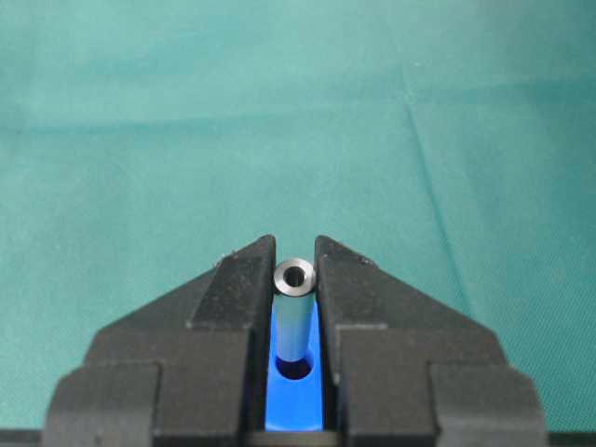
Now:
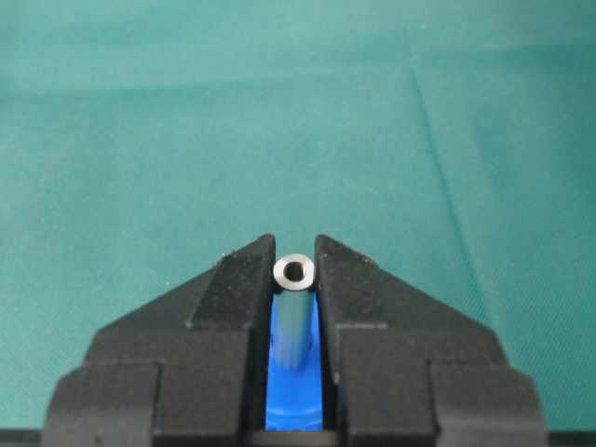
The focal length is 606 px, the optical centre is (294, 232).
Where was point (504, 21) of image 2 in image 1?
[494, 60]
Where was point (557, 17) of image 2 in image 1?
[544, 56]
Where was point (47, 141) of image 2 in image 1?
[62, 171]
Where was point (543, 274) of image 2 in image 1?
[532, 299]
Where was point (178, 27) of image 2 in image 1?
[186, 64]
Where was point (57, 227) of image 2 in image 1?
[71, 253]
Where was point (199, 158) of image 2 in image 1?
[206, 188]
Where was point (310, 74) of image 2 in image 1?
[311, 109]
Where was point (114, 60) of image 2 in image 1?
[126, 95]
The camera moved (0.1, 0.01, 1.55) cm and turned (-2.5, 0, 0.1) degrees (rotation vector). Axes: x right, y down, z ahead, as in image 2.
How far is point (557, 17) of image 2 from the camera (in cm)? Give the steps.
In image 1: (544, 56)
Lens distortion: small
Without the rotation = (544, 56) rotated by (2.5, 0, -0.1) degrees = (547, 26)
Shift in x = 547 - 557 = -10 px
Pixels from centre = 547 - 294 = 253 px
Depth = (focal length · move right - pixels from centre · move ahead) / shift = (606 · 0.1 - 253 · 1.55) / (-10) = (60.6 - 392.15) / (-10) = -331.55 / (-10) = 33.2 cm
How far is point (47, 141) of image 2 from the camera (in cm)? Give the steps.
In image 1: (62, 171)
Lens distortion: small
Without the rotation = (62, 171) rotated by (2.5, 0, -0.1) degrees = (61, 145)
Shift in x = 61 - 47 = 14 px
Pixels from centre = 61 - 294 = -233 px
Depth = (focal length · move right - pixels from centre · move ahead) / shift = (606 · 0.1 - (-233) · 1.55) / 14 = (60.6 - (-361.15)) / 14 = 421.75 / 14 = 30.1 cm
